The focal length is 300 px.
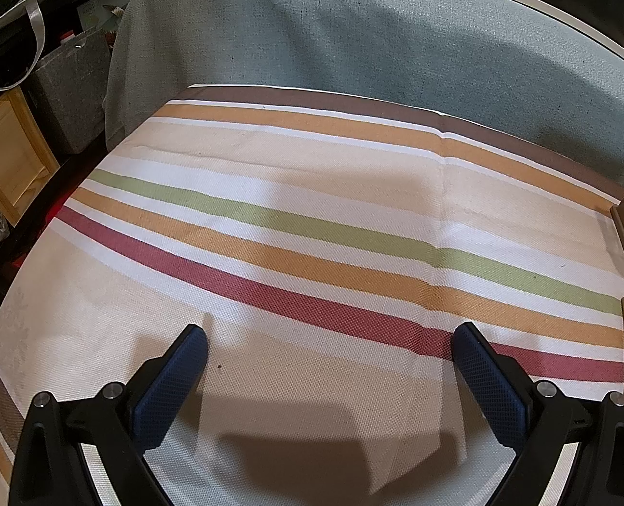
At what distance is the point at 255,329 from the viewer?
0.392 ft

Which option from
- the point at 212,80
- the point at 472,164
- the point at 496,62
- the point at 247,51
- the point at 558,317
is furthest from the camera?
the point at 212,80

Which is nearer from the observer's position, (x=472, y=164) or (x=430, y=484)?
(x=430, y=484)

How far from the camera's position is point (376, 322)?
0.12 meters

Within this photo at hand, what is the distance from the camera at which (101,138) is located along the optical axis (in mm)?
504

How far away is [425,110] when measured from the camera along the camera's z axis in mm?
215

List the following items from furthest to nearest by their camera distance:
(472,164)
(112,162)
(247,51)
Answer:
(247,51) → (112,162) → (472,164)

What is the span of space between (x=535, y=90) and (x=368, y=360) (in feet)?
1.14

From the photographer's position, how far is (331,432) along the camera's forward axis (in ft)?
0.31

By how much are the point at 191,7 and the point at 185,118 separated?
25.7 cm

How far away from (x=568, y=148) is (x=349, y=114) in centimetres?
29.7

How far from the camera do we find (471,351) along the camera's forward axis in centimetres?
9.1

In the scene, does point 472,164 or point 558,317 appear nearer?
point 558,317

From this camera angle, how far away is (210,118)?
0.727ft

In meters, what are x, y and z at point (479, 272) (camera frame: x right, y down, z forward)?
(0.081, 0.010, 0.128)

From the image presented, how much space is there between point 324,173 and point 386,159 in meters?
0.04

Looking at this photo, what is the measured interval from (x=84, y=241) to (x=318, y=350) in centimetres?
16.4

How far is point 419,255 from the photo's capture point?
0.444ft

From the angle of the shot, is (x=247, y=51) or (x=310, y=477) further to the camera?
(x=247, y=51)

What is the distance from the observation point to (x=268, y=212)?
0.16 meters

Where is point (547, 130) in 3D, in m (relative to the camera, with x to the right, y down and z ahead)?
(0.284, -0.149, 0.254)

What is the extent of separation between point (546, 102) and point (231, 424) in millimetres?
409

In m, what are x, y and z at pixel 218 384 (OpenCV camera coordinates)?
(-0.038, 0.052, 0.106)
